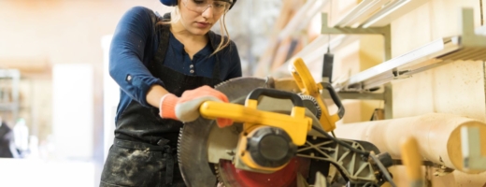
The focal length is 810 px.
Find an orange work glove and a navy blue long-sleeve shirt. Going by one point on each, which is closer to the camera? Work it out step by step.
Orange work glove: at (191, 105), depth ≈ 214.4 cm
Navy blue long-sleeve shirt: at (144, 50), depth ≈ 274.7 cm
Comparison: 214.4 < 274.7
Closer: orange work glove
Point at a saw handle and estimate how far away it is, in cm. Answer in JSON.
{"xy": [276, 95], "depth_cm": 225.7}
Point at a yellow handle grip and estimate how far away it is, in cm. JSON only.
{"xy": [261, 118], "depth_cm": 221.1}
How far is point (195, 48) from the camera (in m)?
2.914
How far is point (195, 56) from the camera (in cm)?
288.5
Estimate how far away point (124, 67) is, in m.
2.390
